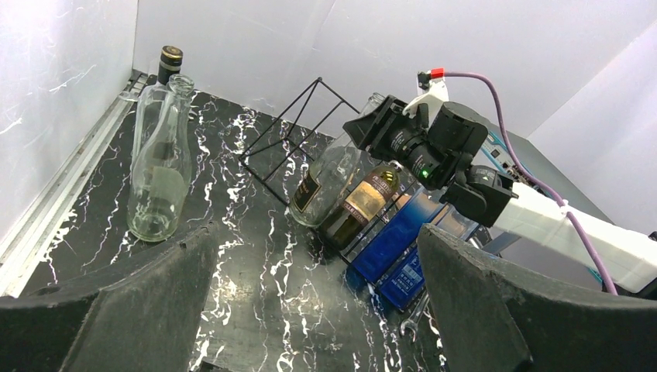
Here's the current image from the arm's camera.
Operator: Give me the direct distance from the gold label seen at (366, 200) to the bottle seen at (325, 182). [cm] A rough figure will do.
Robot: 11 centimeters
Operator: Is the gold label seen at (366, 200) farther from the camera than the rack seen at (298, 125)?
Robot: no
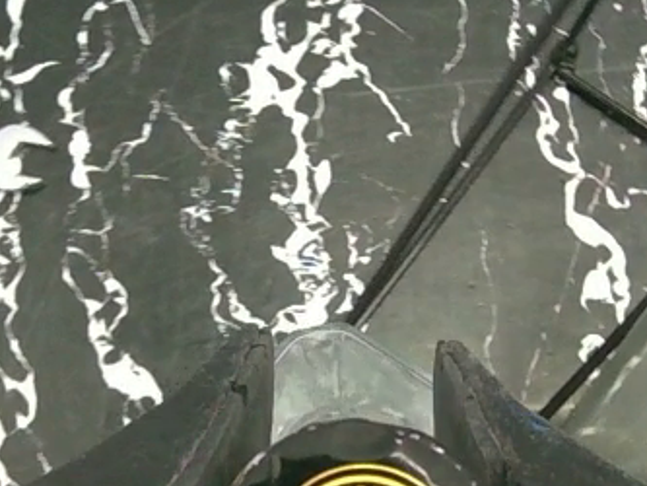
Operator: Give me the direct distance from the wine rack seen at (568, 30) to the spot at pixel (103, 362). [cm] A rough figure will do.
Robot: 27 centimeters
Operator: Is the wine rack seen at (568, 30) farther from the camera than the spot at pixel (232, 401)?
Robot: yes
